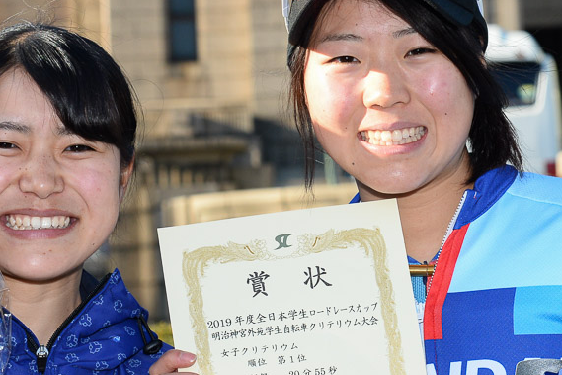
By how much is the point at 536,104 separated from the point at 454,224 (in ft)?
40.1

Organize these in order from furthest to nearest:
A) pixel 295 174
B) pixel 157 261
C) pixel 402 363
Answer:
pixel 295 174 → pixel 157 261 → pixel 402 363

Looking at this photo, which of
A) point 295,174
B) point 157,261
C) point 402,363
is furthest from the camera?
point 295,174

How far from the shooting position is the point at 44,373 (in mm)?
2123

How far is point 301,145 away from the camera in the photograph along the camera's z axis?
2714 millimetres

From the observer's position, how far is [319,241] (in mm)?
2133

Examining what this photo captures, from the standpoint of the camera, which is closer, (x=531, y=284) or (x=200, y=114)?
(x=531, y=284)

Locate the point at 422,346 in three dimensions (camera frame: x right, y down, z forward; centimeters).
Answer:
(29, 32, 203)

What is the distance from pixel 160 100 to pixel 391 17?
19958 mm

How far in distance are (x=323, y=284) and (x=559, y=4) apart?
25.0 m

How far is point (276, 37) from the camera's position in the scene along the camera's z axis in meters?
21.1

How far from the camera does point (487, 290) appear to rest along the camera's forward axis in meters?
2.07

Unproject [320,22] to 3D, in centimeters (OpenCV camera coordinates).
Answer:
(9, -36, 222)

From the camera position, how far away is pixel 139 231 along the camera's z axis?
33.9ft

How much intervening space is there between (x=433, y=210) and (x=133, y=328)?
739 mm

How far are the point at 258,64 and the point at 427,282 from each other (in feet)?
62.6

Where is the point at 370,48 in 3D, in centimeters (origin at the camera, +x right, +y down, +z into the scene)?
(19, -30, 217)

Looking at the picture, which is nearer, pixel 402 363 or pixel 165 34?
pixel 402 363

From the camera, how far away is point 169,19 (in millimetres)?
21631

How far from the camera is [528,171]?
2.39m

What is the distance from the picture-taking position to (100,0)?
72.0 feet

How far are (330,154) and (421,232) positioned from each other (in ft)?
0.90

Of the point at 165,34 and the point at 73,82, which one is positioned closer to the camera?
the point at 73,82
